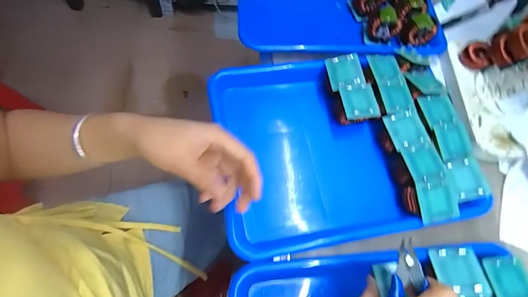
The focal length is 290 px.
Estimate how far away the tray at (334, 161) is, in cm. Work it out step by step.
Opposite edges: (245, 261), (434, 223)
Physical size ≈ 25.6 cm
Apparent size = √((434 − 245)² + (261 − 223)²) = 193 px
Depth = focal length × physical size / apparent size = 290 × 25.6 / 193 = 38.5 cm
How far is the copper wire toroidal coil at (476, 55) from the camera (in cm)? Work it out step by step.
Opposite edges: (458, 58), (490, 58)
Physical size ≈ 4.9 cm
Apparent size = 490 − 458 = 32 px
Depth = focal length × physical size / apparent size = 290 × 4.9 / 32 = 44.4 cm
